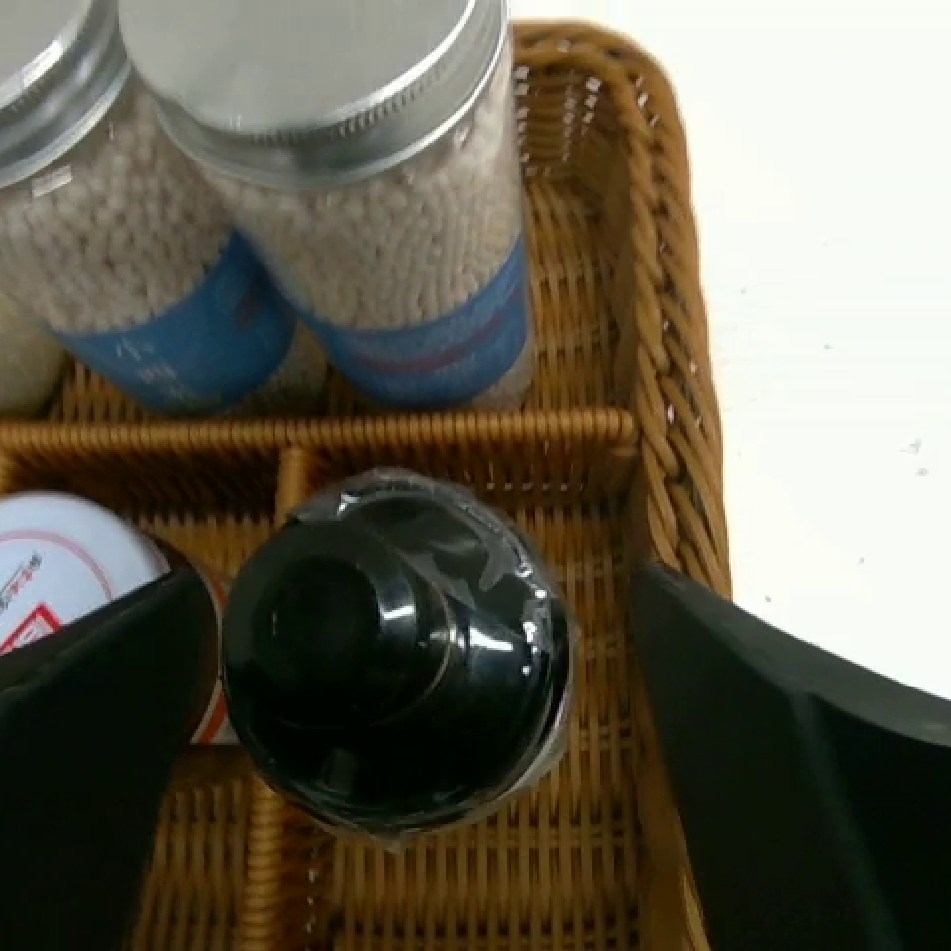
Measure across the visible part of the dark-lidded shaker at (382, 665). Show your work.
Real size ≈ 5.1 cm
Edge pixels: (251, 754), (539, 561)
Apparent size = √((539 − 251)² + (754 − 561)²) = 347 px
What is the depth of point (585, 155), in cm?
24.6
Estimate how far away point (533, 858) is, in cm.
21.3
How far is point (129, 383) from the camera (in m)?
0.195
